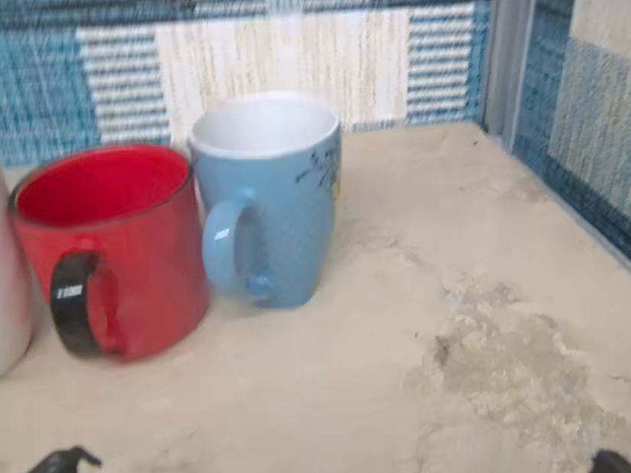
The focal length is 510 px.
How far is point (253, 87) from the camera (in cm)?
53.1
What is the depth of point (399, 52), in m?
0.54
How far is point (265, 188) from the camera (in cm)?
25.1
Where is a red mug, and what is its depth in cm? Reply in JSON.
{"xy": [117, 243], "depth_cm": 23.4}
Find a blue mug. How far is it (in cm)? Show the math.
Position in the image: (269, 202)
Edges: (254, 305), (265, 92)
Span in the image = sqrt((265 - 254)^2 + (305 - 92)^2) = 213 px
True span: about 11.7 cm
Distance = focal length * true span / span in the image = 510 * 11.7 / 213 = 28.0 cm
